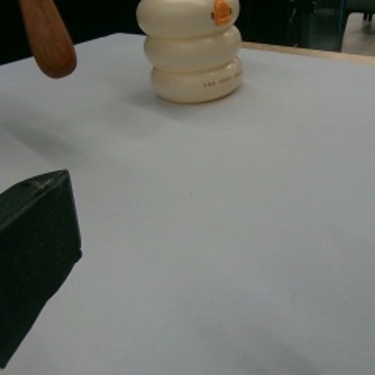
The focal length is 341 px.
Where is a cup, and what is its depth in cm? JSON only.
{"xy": [194, 49], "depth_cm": 32.3}
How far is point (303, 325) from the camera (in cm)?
14.8
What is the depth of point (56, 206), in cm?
8.0
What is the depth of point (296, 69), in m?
0.423
